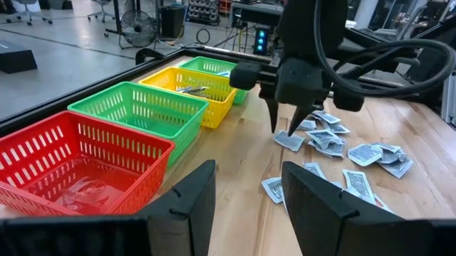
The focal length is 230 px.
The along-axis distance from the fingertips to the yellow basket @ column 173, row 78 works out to 395 millimetres.
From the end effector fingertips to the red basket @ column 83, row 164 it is 262 millimetres.
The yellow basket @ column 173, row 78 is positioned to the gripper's left.
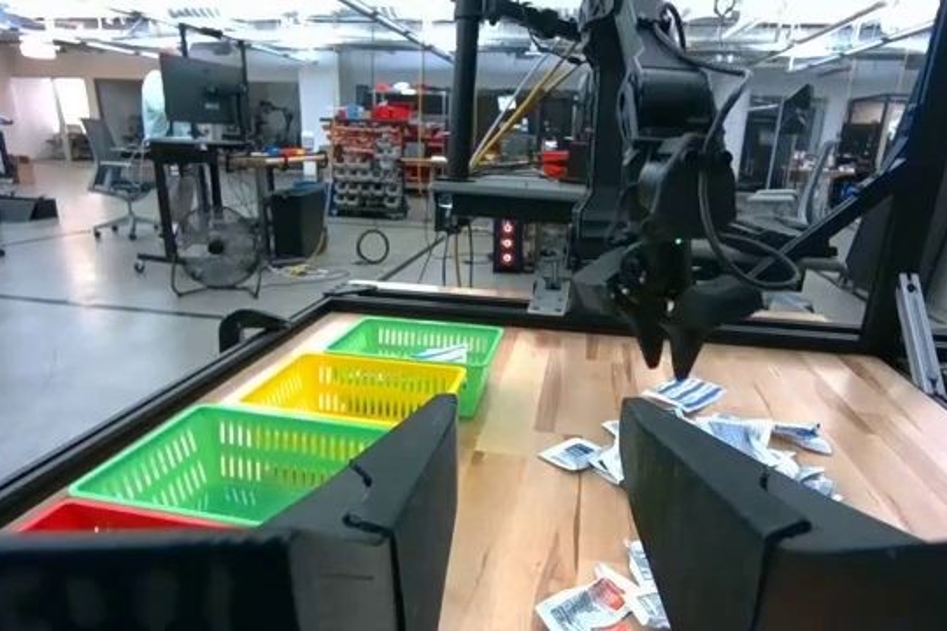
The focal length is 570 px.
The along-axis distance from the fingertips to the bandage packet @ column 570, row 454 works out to 304 millimetres.
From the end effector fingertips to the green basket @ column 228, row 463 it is 366 millimetres.
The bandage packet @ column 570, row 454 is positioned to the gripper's right.
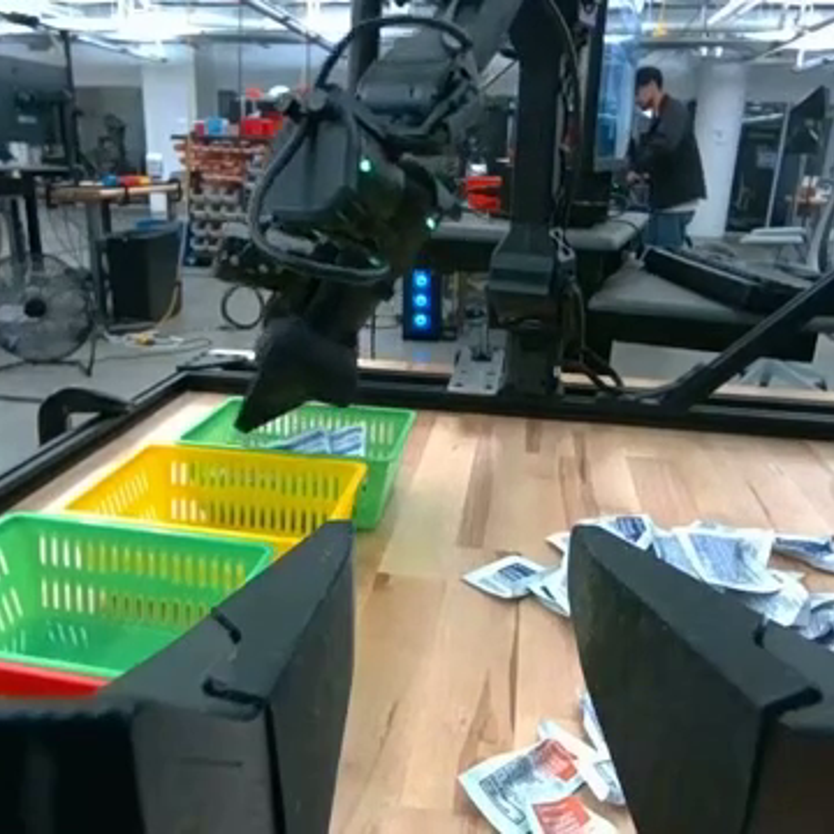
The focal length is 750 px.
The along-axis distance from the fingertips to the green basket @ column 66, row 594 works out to 250 millimetres.
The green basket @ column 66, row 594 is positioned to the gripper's left.
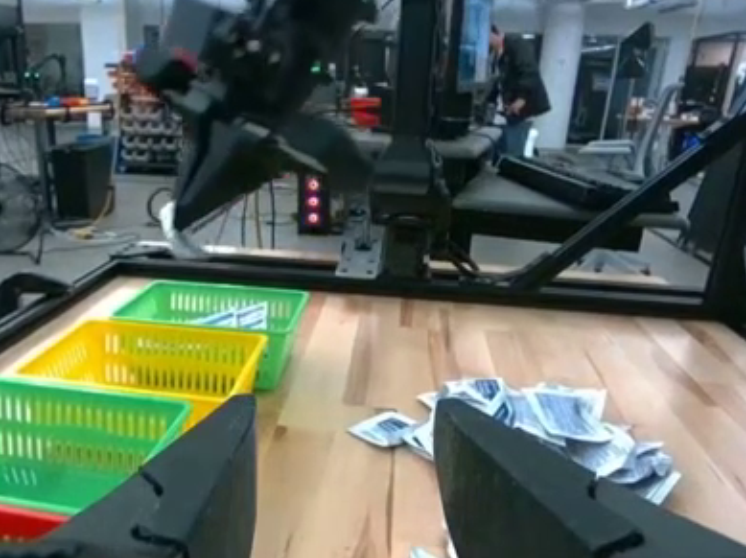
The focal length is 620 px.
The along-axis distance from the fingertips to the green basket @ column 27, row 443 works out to 251 millimetres.
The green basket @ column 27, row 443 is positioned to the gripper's left.
